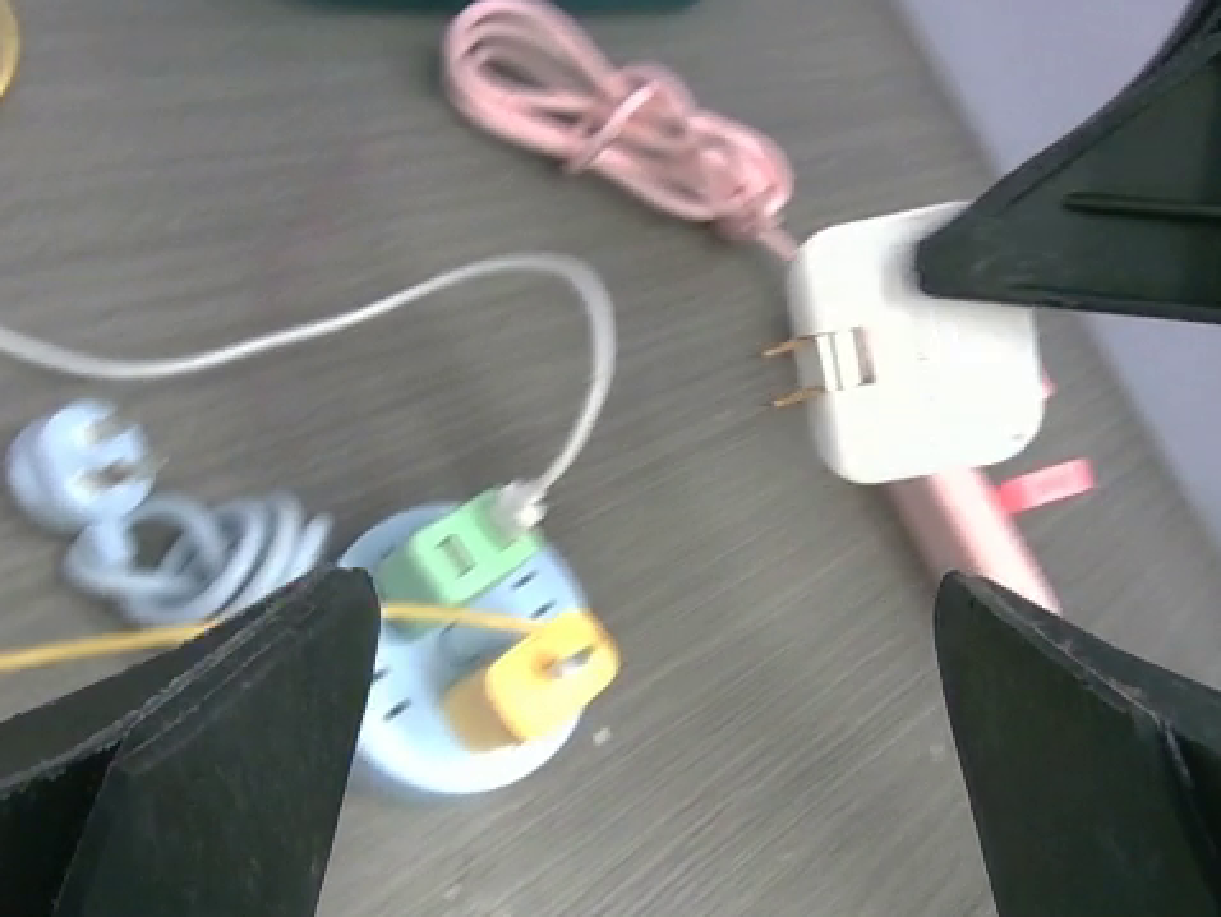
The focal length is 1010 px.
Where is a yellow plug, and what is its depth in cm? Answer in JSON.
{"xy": [540, 683], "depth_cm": 30.6}
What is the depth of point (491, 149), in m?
0.473
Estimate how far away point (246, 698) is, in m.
0.101
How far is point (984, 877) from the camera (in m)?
0.471
